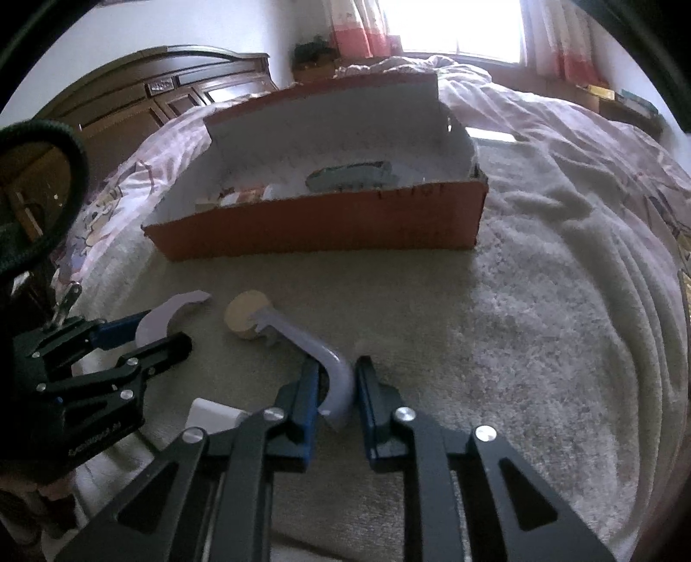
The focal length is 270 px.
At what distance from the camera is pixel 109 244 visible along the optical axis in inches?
11.72

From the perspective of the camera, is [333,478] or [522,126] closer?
[333,478]

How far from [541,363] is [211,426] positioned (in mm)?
168

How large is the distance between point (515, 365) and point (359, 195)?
0.125 meters

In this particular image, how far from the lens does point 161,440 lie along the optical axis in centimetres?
12.2

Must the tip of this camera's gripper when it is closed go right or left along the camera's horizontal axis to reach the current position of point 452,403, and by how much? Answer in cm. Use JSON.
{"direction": "right", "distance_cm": 5.5}

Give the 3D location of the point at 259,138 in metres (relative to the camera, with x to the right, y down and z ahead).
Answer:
(-0.089, -0.189, 0.270)

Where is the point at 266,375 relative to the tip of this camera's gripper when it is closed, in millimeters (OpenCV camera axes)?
(-38, 8, 9)

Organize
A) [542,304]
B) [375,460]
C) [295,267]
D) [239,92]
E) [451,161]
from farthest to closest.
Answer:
1. [239,92]
2. [451,161]
3. [295,267]
4. [542,304]
5. [375,460]

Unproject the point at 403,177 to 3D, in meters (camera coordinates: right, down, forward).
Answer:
(0.055, -0.093, 0.189)

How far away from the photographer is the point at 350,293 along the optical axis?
0.520 feet

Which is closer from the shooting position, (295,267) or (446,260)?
(446,260)

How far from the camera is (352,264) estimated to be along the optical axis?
17.1cm

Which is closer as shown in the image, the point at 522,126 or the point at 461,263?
the point at 461,263

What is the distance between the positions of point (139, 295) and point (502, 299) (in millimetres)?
300

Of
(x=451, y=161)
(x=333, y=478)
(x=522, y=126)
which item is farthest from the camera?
(x=522, y=126)

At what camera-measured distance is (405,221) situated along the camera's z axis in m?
0.150

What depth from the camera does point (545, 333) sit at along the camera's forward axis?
0.113 metres

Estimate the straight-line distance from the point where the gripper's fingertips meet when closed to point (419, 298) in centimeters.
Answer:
6.1

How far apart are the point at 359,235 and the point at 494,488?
15.1 cm

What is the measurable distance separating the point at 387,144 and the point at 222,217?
0.200 meters

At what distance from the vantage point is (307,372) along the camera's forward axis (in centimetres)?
10.3

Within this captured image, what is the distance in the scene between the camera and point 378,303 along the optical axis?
15.1 cm

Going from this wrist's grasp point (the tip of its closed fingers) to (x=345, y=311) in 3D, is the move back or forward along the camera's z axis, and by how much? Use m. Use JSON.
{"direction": "forward", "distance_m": 0.023}

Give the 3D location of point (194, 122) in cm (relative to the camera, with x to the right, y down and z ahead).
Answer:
(-38.9, -48.2, 55.0)

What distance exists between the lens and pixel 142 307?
0.654ft

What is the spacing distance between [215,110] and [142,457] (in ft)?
2.806
